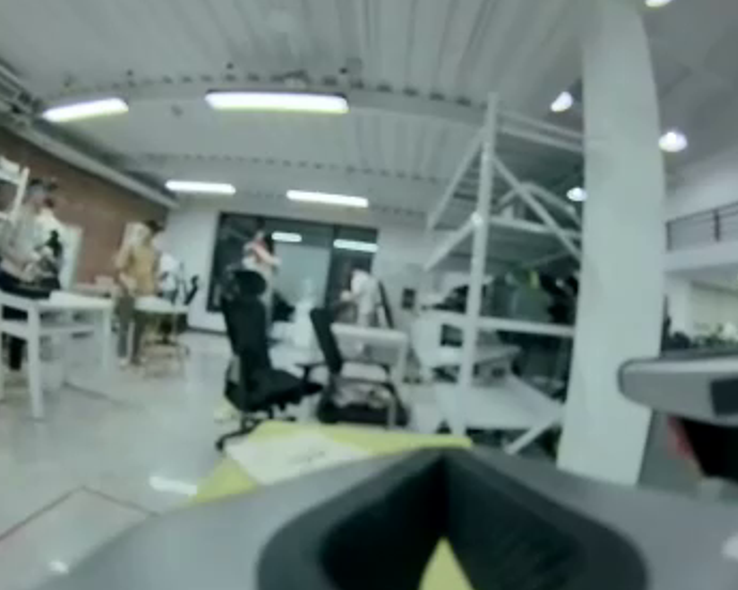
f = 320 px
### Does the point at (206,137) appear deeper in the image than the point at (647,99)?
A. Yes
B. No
A

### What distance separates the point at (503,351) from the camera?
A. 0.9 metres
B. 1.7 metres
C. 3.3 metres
B

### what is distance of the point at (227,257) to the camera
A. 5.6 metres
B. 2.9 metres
A

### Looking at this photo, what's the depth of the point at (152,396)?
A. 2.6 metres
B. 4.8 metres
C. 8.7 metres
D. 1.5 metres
A

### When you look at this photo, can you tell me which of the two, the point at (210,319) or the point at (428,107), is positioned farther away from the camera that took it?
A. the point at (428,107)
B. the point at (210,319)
B

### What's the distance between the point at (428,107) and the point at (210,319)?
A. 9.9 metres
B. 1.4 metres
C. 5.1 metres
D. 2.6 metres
C

